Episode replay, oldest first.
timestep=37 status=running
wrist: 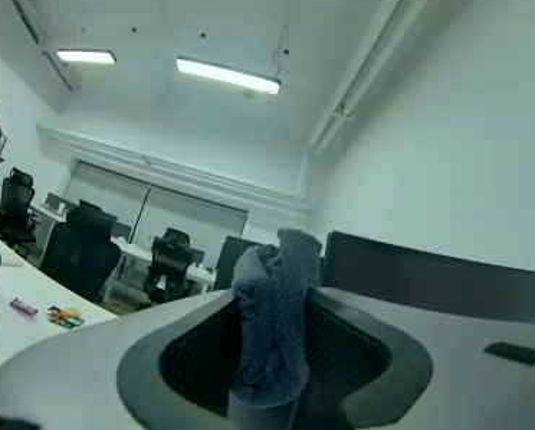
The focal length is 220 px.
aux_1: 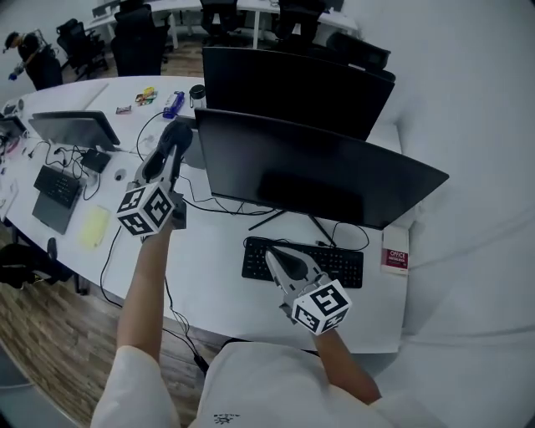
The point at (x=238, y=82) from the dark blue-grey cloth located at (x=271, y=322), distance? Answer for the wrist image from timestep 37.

2.43 metres

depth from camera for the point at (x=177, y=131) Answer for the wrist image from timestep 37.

3.24 metres

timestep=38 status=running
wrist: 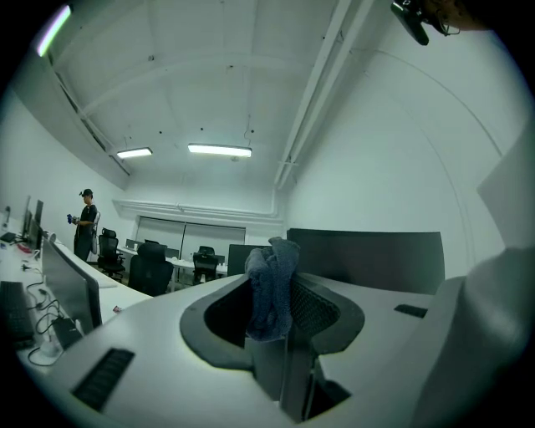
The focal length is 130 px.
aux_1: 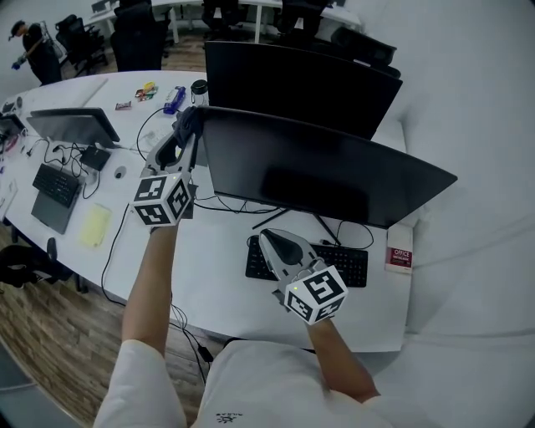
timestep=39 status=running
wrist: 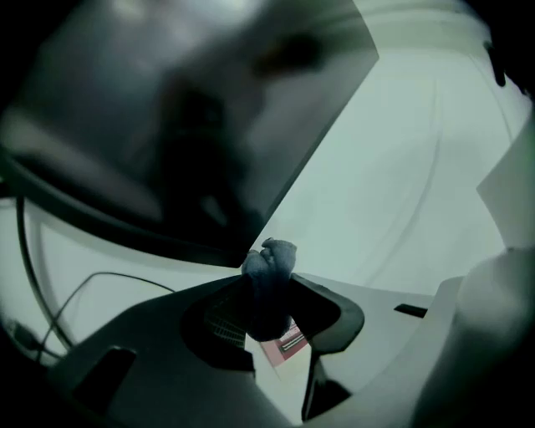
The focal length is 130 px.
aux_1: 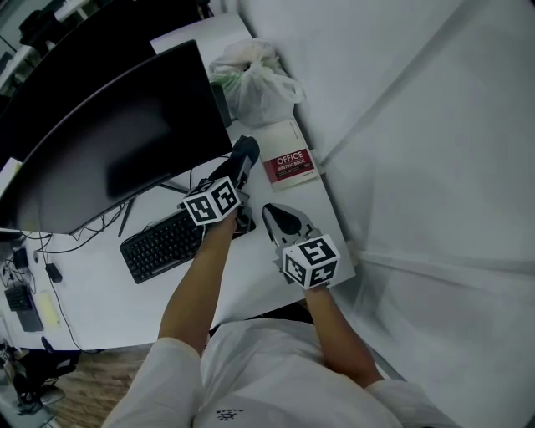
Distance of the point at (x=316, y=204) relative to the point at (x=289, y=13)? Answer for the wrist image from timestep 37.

2.53 metres

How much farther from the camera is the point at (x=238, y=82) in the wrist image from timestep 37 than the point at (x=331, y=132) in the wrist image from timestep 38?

0.55 metres

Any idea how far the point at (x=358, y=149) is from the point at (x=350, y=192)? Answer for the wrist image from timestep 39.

0.14 metres

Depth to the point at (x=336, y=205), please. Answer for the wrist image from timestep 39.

0.32 metres

